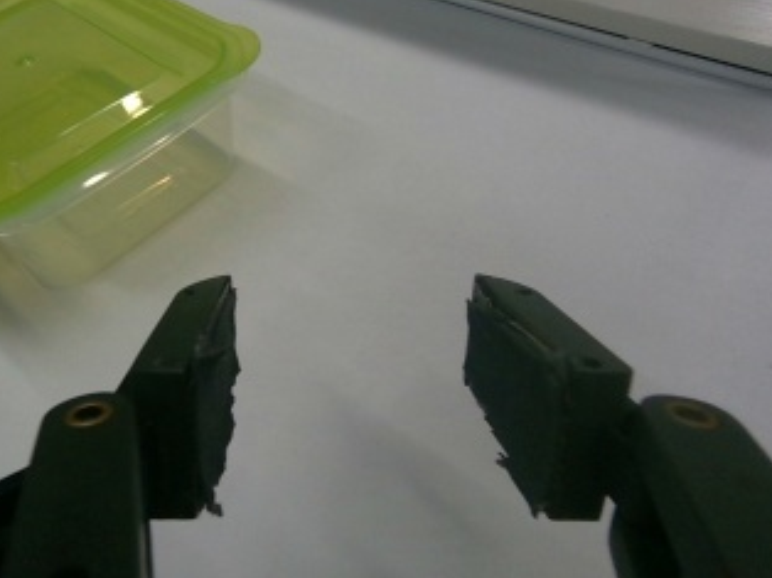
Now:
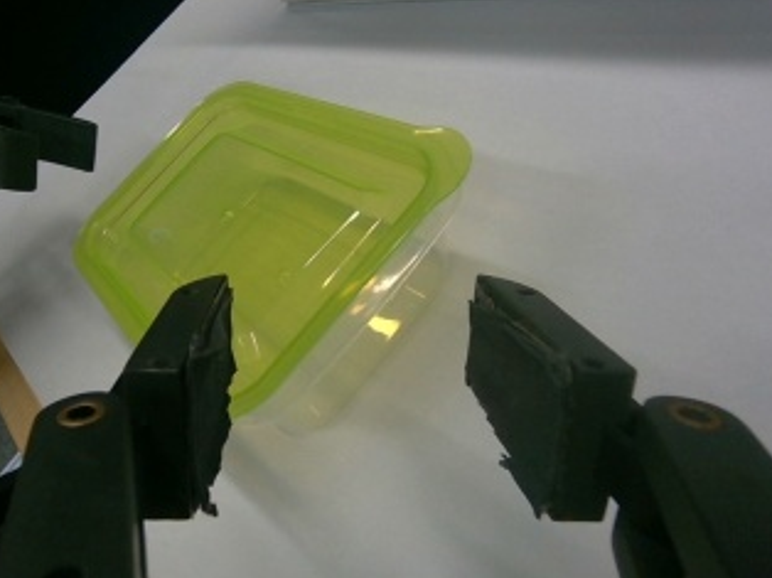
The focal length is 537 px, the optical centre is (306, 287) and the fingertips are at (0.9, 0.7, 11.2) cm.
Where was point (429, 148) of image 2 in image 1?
[227, 40]
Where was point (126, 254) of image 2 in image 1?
out of view
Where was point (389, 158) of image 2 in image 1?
[189, 45]
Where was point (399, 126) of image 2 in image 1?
[207, 20]
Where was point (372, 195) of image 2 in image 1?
[163, 70]
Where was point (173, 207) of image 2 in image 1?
out of view
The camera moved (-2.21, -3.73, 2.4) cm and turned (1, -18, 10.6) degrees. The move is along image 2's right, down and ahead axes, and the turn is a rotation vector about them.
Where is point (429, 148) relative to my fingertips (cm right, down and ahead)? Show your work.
Same point in image 1: (227, 40)
Lens distortion: small
Without the rotation = (227, 40) rotated by (-1, 18, -10.6) degrees = (353, 56)
Disparity in y = 56 - 148 = -92 px
Pixels from centre = 56 - 287 = -231 px
Depth = (focal length * move down - pixels from centre * move ahead) / disparity = (537 * (-3.73) - (-231) * 2.4) / (-92) = (-2003.01 - (-554.4)) / (-92) = -1448.61 / (-92) = 15.7 cm
Right of the camera = (x - centre x) * depth / focal length = (429 - 306) * 15.7 / 537 = 3.6 cm
Down from the camera = (y - centre y) * depth / focal length = (148 - 287) * 15.7 / 537 = -4.1 cm
Offset = (right, down, depth) - fingertips = (3.6, -4.1, 15.7) - (0.9, 0.7, 11.2) = (2.7, -4.8, 4.5) cm
If I closed now, would that point be between the fingertips? no
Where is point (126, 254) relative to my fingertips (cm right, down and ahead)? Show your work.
Same point in image 1: out of view, so can't triangulate
Depth ~ 21.9 cm
Right of the camera = (x - centre x) * depth / focal length = (126 - 306) * 21.9 / 537 = -7.3 cm
Down from the camera = (y - centre y) * depth / focal length = (254 - 287) * 21.9 / 537 = -1.3 cm
Offset = (right, down, depth) - fingertips = (-7.3, -1.3, 21.9) - (0.9, 0.7, 11.2) = (-8.2, -2.0, 10.7) cm
If I closed now, would that point be between the fingertips? no
